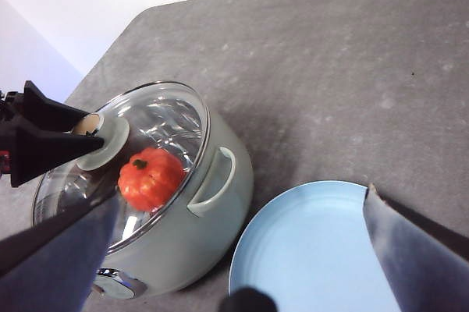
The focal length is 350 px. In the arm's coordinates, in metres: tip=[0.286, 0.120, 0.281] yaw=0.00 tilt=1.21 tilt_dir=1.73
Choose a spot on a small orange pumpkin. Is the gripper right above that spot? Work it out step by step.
Small orange pumpkin: pixel (151, 178)
Spot straight below the gripper: below the image
Error right in the image: about -0.183 m
Error up in the image: about 0.180 m
Image right, in the arm's axes = (cos(yaw), sin(yaw)) = (cos(0.00), sin(0.00)) = (1.000, 0.000)
Image up, in the arm's axes = (-sin(yaw), cos(yaw)) = (0.000, 1.000)
Move = error right * image right + error up * image up = -0.183 * (1.000, 0.000) + 0.180 * (0.000, 1.000) = (-0.183, 0.180) m
Target = tip + move = (0.286, 0.120) + (-0.183, 0.180) = (0.103, 0.300) m
Distance to move = sqrt((-0.183)^2 + 0.180^2) = 0.257 m
Lined up (within 0.02 m)? 0.257 >= 0.02, so no
